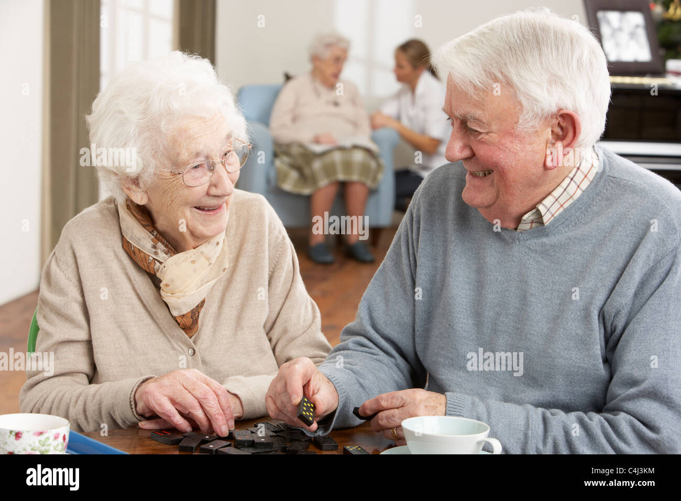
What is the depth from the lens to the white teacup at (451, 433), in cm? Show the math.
Edge pixels: (405, 440), (498, 440)
Actual size across the view ≈ 10.7 cm
Size in the image = 498 - 405 = 93 px
Focal length ≈ 750 px
Depth = focal length · actual size / size in the image = 750 · 10.7 / 93 = 86.3 cm
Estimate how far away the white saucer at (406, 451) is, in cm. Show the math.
Edge pixels: (381, 452), (490, 452)
Actual size across the view ≈ 13.6 cm
Size in the image = 490 - 381 = 109 px
Depth = focal length · actual size / size in the image = 750 · 13.6 / 109 = 93.6 cm
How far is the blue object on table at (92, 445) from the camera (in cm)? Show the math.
Edge pixels: (68, 443), (126, 453)
Actual size across the view ≈ 7.0 cm
Size in the image = √((126 - 68)² + (453 - 443)²) = 59 px
Depth = focal length · actual size / size in the image = 750 · 7.0 / 59 = 89.0 cm
